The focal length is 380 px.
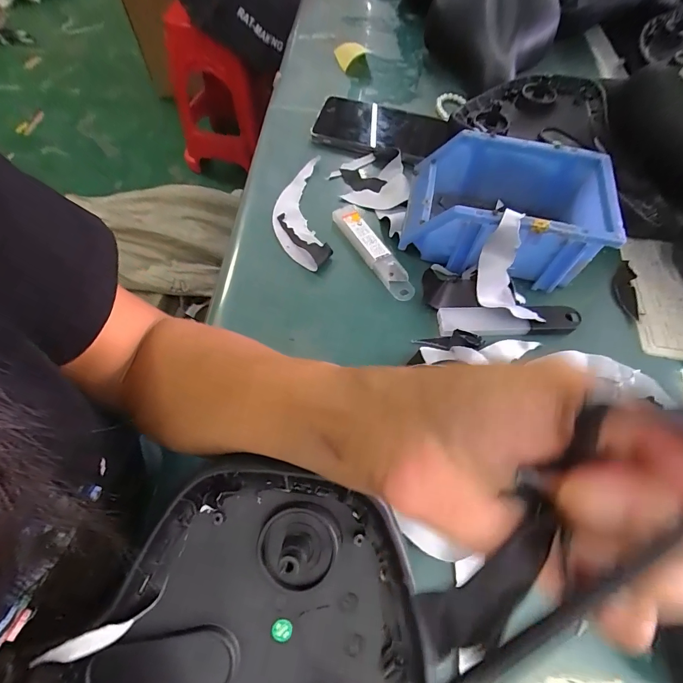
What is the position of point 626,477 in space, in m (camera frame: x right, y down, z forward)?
(0.075, 0.036, 0.099)

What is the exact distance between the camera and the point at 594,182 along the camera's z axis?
377mm

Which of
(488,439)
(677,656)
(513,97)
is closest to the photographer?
(488,439)

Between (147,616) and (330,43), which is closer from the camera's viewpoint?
(147,616)

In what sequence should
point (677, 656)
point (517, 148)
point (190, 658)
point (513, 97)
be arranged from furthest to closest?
point (513, 97) > point (517, 148) > point (677, 656) > point (190, 658)

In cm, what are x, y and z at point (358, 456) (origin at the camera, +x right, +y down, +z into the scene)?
(0.7, 4.5, 14.8)

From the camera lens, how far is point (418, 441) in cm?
13.1

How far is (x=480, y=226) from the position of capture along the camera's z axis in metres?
0.320

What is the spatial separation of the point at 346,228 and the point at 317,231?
32 millimetres

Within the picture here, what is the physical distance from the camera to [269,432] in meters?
0.178

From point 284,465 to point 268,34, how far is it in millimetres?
1273

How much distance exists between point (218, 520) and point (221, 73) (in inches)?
62.58

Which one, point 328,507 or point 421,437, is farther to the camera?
point 328,507

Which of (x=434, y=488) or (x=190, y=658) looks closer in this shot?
(x=434, y=488)

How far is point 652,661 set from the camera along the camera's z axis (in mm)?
231

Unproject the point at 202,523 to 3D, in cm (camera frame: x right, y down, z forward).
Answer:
(-7.0, 9.1, 18.8)

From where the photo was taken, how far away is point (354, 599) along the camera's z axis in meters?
0.197

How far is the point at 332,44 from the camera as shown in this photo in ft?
1.982

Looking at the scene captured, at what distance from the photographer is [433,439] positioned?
0.128m

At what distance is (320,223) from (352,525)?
306mm

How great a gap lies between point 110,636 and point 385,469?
0.170 metres

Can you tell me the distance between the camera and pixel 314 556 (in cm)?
18.8

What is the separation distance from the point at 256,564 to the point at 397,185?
1.281 feet
